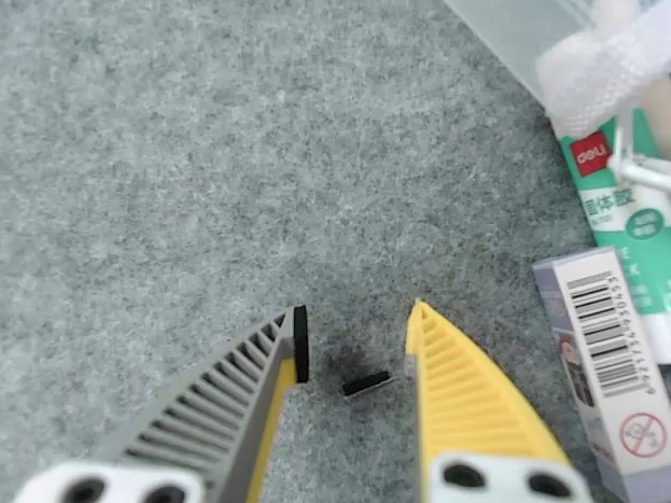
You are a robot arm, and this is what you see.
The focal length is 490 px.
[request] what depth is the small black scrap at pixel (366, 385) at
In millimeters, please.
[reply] ~133 millimeters
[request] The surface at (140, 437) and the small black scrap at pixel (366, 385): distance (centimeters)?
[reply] ~6.6 centimeters
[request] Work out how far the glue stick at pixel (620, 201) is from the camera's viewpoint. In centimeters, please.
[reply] ~11.9 centimeters
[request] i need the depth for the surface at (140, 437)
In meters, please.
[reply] ~0.081 meters
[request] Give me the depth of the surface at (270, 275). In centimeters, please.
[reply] ~13.8 centimeters
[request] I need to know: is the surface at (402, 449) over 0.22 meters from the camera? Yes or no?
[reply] No
